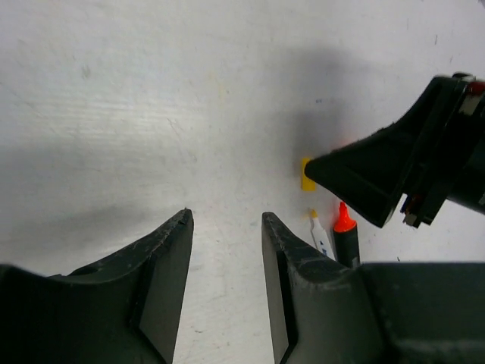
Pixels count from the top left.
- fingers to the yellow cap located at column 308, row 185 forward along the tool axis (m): 0.093
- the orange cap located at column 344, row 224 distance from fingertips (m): 0.185
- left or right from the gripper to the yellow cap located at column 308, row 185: right
